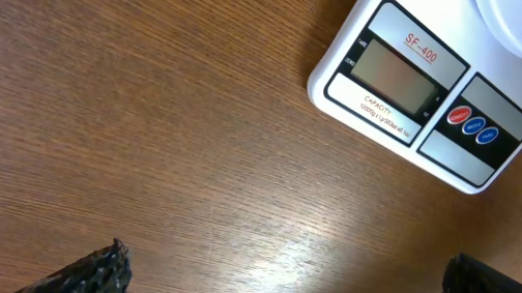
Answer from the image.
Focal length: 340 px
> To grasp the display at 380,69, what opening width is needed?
20 millimeters
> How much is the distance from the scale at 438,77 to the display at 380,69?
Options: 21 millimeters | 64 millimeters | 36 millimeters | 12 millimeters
36 millimeters
